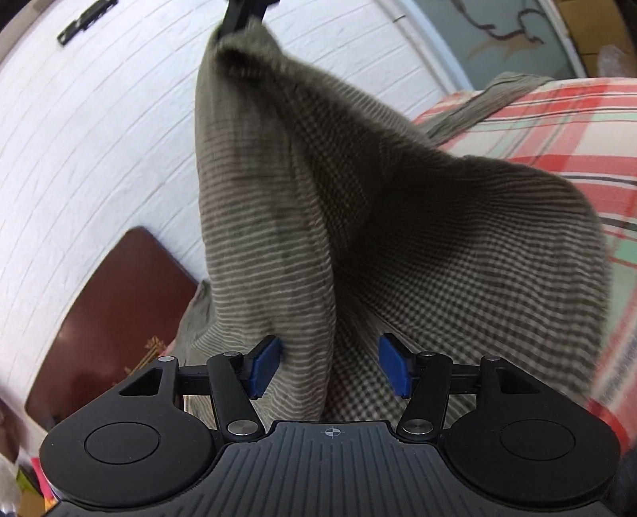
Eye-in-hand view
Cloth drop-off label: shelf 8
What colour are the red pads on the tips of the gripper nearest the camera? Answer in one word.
Blue
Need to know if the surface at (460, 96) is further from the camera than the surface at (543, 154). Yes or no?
Yes
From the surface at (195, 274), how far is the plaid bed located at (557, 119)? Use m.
0.695 metres
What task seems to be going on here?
Handling or folding a cloth
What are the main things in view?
Checked cloth, plaid bedding, brown board, white wall, black gripper
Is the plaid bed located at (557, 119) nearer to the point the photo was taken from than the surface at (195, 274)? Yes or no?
Yes
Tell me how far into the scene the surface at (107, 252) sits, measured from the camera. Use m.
0.528 metres
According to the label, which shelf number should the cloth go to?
The cloth should go to shelf 8.
